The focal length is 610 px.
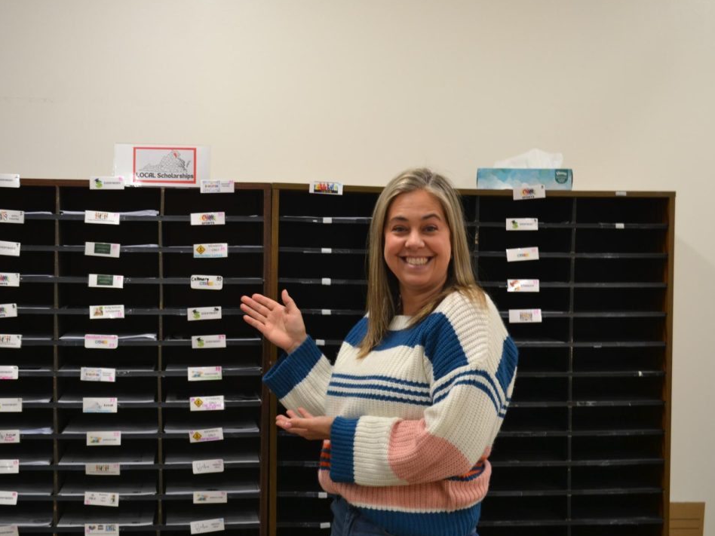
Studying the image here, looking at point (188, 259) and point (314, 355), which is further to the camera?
point (188, 259)

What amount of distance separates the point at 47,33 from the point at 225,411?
1.49 metres

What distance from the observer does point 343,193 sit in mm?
2013

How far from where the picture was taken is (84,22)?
2149 millimetres

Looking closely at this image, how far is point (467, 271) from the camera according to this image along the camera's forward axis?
1.35m

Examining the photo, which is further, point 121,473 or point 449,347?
point 121,473

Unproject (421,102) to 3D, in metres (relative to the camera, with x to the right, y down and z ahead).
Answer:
(0.24, -0.62, 2.30)

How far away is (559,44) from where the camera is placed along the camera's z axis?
7.77 feet

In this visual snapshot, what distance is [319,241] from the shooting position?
218 cm

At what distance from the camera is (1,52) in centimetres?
211

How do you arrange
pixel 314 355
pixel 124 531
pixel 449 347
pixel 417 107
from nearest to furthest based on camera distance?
pixel 449 347 → pixel 314 355 → pixel 124 531 → pixel 417 107

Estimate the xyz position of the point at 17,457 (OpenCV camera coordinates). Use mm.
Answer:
(-1089, 607, 1884)

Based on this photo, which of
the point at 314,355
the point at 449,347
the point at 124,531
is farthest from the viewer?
the point at 124,531

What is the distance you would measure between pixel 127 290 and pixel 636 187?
6.40 feet

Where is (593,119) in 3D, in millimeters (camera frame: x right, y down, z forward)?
(903, -570, 2384)

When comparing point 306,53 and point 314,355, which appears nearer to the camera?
point 314,355

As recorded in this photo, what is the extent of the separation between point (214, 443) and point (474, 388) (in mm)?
1205

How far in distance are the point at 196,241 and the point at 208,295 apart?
0.21 meters

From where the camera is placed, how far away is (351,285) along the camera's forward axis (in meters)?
2.19

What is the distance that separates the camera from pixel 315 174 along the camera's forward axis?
225 cm

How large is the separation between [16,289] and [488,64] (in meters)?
1.92

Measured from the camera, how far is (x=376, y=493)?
4.21 ft

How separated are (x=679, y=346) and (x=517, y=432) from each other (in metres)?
0.86
